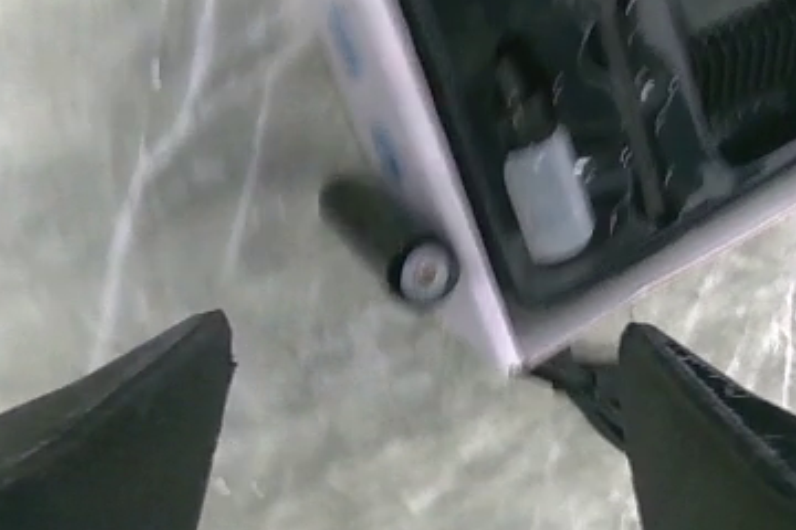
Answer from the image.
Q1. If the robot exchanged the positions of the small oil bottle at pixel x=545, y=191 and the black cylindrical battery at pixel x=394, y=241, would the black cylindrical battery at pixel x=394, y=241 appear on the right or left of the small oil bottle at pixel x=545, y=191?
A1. Right.

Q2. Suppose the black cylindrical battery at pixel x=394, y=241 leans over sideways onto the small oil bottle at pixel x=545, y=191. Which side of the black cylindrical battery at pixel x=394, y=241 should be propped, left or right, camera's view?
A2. Right.

